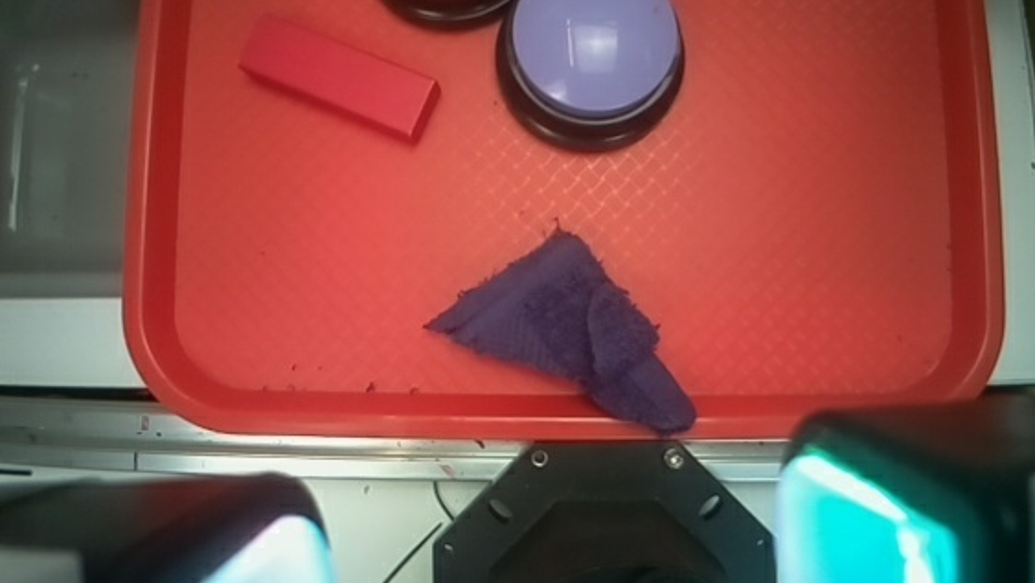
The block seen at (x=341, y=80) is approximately 30 mm in width.
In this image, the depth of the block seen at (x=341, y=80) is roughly 266 mm.
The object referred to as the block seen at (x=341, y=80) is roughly 90 mm long.
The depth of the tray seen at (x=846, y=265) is 284 mm.
